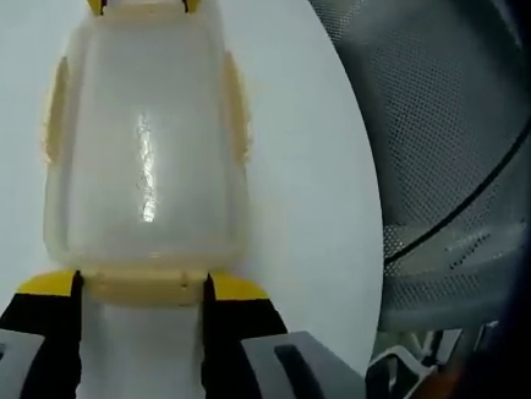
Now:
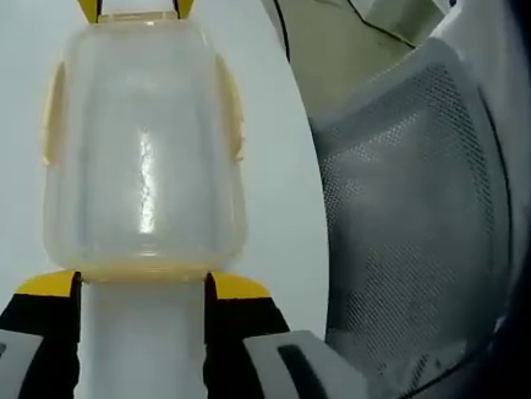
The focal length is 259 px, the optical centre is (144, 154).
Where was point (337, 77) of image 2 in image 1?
hidden
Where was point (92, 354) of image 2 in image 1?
[94, 43]
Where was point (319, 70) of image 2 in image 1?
hidden
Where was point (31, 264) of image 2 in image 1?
out of view
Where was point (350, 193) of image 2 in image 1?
out of view
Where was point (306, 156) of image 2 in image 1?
out of view
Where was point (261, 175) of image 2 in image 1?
out of view
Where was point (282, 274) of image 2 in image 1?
out of view
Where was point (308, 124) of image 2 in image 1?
out of view
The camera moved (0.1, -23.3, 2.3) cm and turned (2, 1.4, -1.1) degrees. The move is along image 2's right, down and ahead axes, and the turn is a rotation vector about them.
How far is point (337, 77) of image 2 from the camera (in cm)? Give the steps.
Match in image 1: hidden, so can't triangulate
Estimated depth ≈ 119.8 cm
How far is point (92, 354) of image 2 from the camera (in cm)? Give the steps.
Match in image 1: (94, 43)
Lens distortion: too large to triangulate
Estimated depth ≈ 15.5 cm
